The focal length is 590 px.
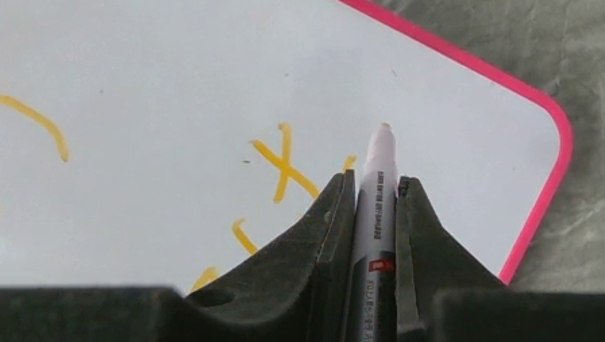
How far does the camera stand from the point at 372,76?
238 mm

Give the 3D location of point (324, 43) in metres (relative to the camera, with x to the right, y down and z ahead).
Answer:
(0.009, -0.052, 0.237)

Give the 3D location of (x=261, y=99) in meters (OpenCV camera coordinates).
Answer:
(-0.016, -0.030, 0.245)

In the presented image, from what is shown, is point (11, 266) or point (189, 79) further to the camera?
point (11, 266)

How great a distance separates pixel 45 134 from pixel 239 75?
0.273 feet

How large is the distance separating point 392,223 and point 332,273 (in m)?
0.03

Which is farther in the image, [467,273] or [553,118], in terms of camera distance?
[553,118]

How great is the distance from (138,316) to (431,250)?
6.5cm

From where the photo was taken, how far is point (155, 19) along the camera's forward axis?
241 mm

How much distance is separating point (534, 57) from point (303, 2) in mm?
134

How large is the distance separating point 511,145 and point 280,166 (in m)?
0.10

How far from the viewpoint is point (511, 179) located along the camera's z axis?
0.797 ft

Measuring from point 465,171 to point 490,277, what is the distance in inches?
6.61

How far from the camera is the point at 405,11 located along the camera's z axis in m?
0.33

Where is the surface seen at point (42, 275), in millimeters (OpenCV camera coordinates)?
(-108, 43, 275)

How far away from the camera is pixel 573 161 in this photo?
0.28m

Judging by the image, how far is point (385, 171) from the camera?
12.9 cm

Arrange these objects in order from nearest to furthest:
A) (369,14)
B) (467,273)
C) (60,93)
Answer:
(467,273) < (369,14) < (60,93)

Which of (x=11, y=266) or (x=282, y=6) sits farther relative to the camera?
(x=11, y=266)

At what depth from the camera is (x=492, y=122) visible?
0.779 ft

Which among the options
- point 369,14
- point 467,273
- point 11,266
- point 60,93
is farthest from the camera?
point 11,266

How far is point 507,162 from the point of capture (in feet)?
0.79

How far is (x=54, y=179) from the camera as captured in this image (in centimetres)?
26.3
